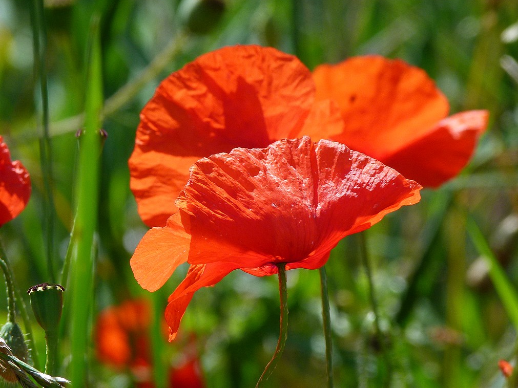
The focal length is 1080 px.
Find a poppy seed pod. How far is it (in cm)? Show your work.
Pixel: (46, 305)
Edges: (43, 282), (50, 332)
Apparent size = sqrt((50 - 43)**2 + (332 - 282)**2) = 50 px
True size ~ 1.3 cm
Distance from the camera = focal length * true size / apparent size = 1080 * 1.3 / 50 = 28.1 cm
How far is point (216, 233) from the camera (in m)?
0.286
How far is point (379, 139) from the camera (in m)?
0.398
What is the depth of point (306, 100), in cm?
34.5
